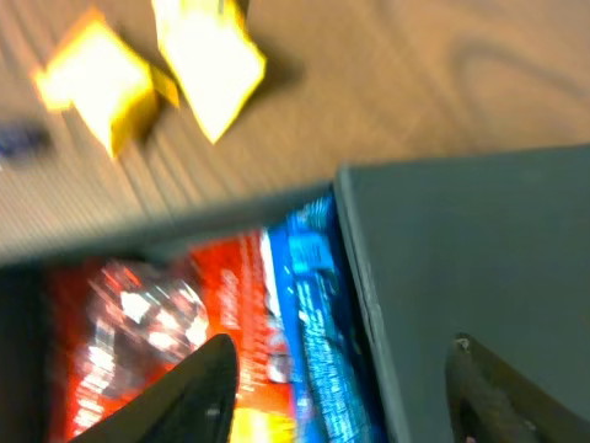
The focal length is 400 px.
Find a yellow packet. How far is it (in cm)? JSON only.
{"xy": [214, 57], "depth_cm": 25.5}
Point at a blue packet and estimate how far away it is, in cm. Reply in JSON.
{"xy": [337, 405], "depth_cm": 19.0}
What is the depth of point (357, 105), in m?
0.274
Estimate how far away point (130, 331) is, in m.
0.213
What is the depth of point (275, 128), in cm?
27.3
